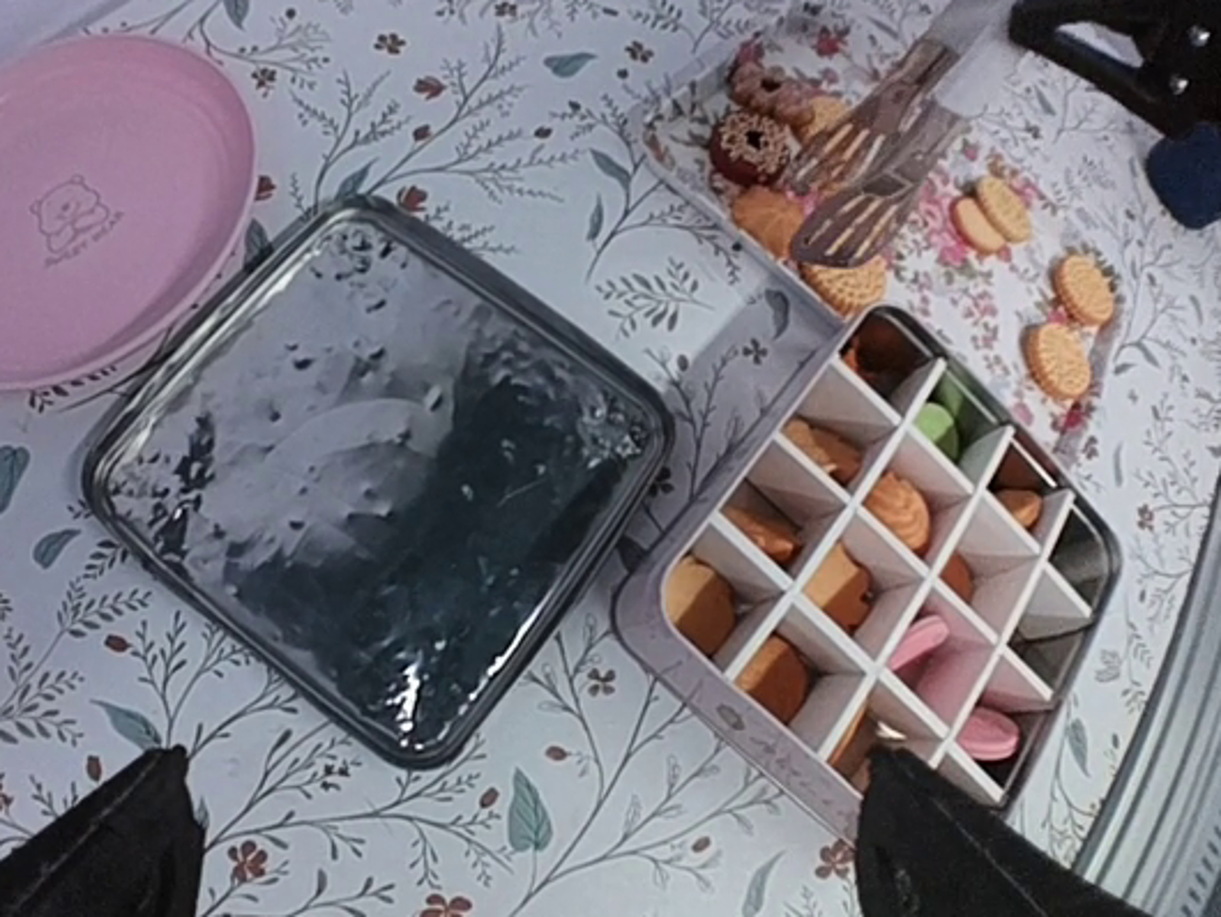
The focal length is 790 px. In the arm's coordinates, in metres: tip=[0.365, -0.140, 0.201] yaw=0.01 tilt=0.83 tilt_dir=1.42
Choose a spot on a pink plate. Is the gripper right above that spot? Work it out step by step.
Pink plate: pixel (67, 203)
Where the gripper would land: (440, 737)
Gap right in the image ~ -0.188 m
Gap up in the image ~ 0.223 m
Image right, in the arm's axes = (cos(yaw), sin(yaw)) = (cos(0.01), sin(0.01)) = (1.000, 0.010)
Image up, in the arm's axes = (-sin(yaw), cos(yaw)) = (-0.010, 1.000)
Move = gap right * image right + gap up * image up = -0.188 * (1.000, 0.010) + 0.223 * (-0.010, 1.000) = (-0.190, 0.221) m
New position = tip + move = (0.365, -0.140) + (-0.190, 0.221) = (0.175, 0.081) m
Distance to move = sqrt((-0.190)**2 + 0.221**2) = 0.291 m
Lined up (within 0.02 m)? 0.291 >= 0.02, so no
